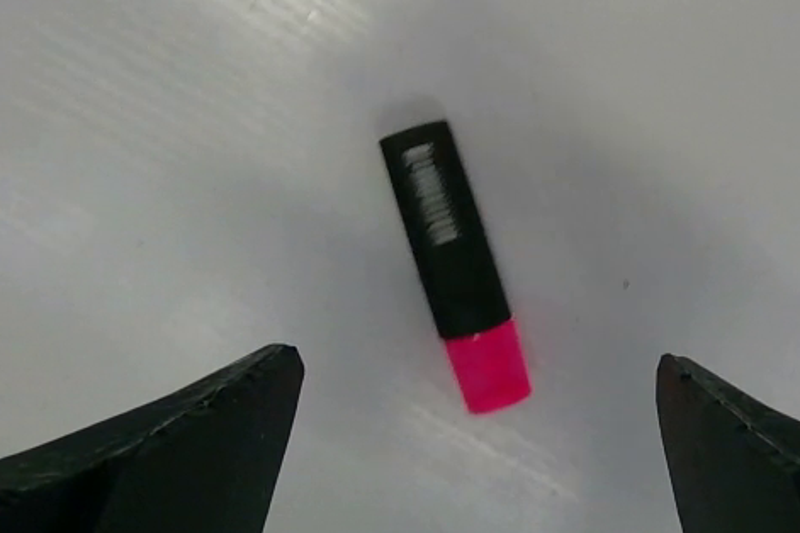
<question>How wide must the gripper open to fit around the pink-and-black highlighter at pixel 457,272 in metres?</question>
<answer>0.025 meters</answer>
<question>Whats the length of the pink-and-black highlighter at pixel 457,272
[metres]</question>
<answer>0.104 meters</answer>
